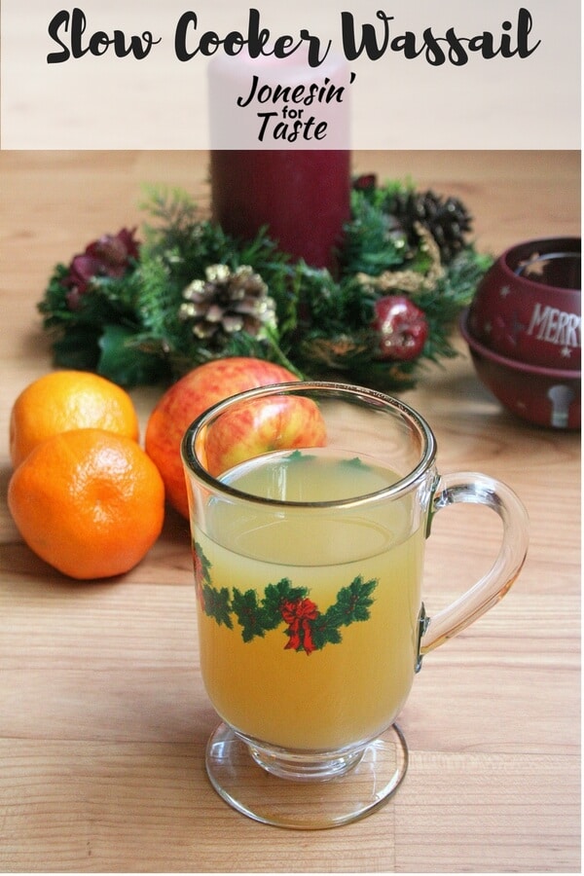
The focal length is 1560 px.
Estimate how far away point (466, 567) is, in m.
0.68
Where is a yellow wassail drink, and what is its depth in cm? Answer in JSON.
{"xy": [308, 601], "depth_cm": 52.3}
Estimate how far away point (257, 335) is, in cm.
77.4
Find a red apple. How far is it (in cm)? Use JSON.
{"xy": [193, 405], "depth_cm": 68.2}
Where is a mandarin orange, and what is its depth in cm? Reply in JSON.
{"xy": [88, 502], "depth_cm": 64.6}
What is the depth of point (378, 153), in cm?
106.4
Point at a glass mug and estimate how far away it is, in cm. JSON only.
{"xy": [322, 592], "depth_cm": 52.3}
